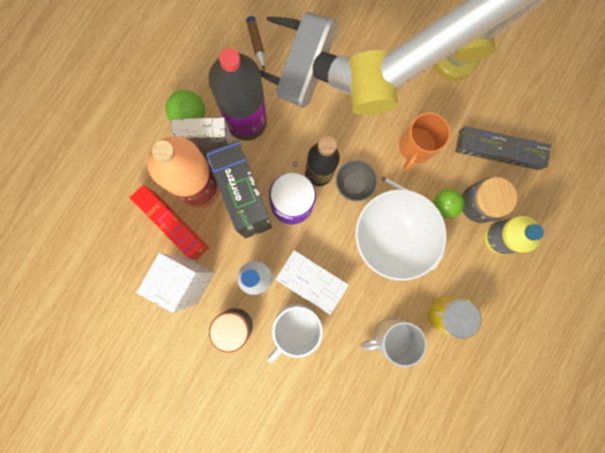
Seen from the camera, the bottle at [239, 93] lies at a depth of 80.9 cm.
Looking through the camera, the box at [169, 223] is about 94.4 cm away.
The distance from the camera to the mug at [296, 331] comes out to 101.8 cm.
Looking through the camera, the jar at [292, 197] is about 91.5 cm away.
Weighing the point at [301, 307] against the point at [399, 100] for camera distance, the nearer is the point at [301, 307].
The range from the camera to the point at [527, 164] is 104.5 cm.
